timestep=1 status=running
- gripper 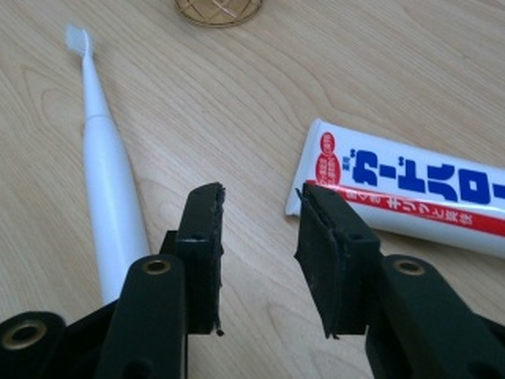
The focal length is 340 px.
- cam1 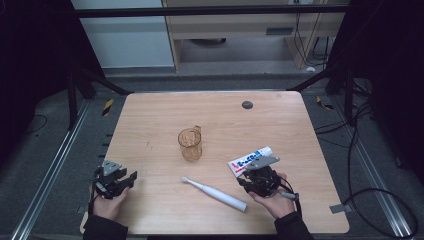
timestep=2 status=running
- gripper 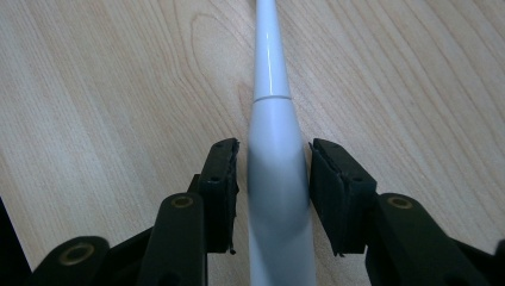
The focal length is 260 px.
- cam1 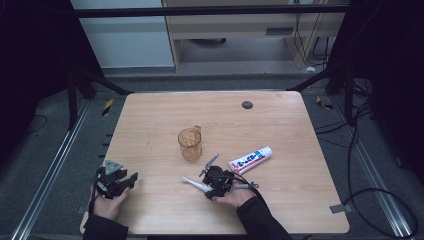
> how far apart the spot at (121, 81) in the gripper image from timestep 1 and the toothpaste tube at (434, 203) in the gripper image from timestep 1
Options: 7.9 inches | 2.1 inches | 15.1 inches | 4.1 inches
7.9 inches
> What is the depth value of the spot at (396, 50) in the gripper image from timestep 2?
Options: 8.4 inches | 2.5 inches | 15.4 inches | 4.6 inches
4.6 inches
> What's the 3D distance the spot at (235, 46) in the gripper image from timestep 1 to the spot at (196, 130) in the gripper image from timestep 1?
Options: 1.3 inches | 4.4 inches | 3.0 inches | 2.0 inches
3.0 inches
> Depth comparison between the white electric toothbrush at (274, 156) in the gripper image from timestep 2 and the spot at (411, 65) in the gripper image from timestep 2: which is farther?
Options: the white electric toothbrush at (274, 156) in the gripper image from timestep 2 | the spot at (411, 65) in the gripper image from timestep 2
the spot at (411, 65) in the gripper image from timestep 2
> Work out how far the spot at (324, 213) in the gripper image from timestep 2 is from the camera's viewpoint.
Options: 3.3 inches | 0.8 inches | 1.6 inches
3.3 inches
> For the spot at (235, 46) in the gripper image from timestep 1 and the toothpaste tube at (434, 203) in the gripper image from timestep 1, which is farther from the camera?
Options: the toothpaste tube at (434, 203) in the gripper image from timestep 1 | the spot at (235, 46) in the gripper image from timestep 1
the spot at (235, 46) in the gripper image from timestep 1
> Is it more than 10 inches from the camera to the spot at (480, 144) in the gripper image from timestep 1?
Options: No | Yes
No
